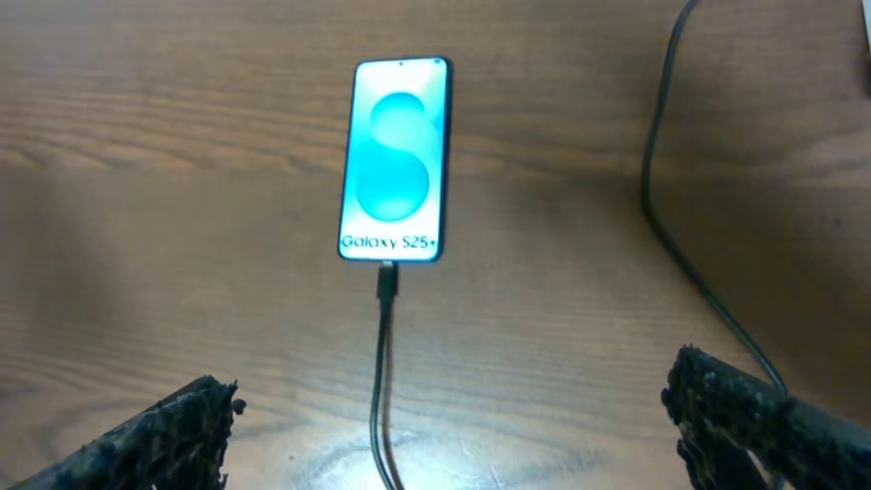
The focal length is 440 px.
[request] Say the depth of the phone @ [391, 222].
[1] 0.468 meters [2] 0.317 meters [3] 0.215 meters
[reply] 2
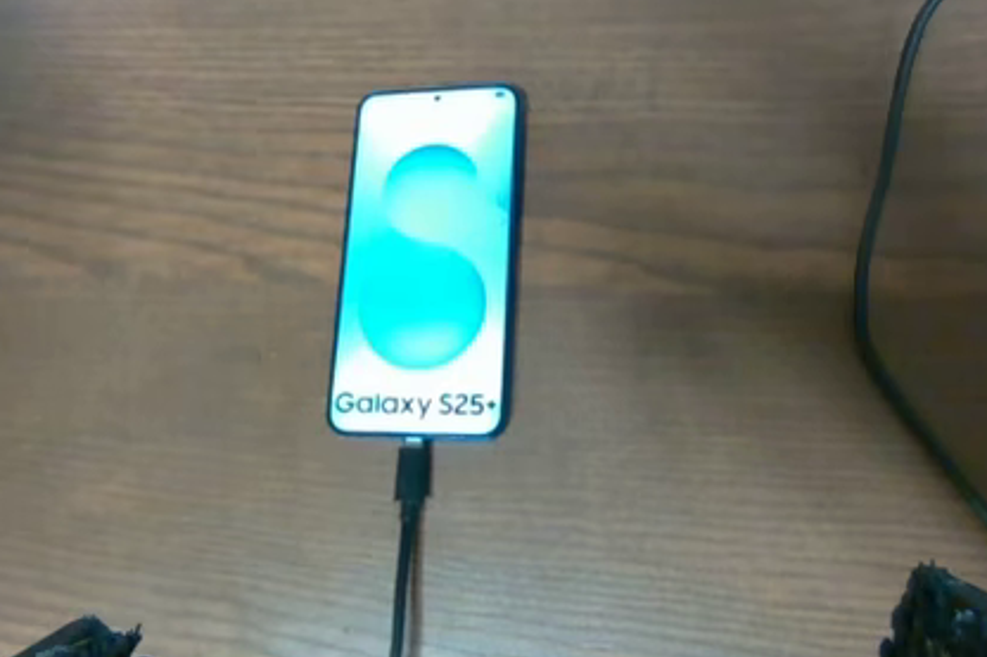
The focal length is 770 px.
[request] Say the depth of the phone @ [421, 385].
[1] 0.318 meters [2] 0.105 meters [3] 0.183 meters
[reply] 1
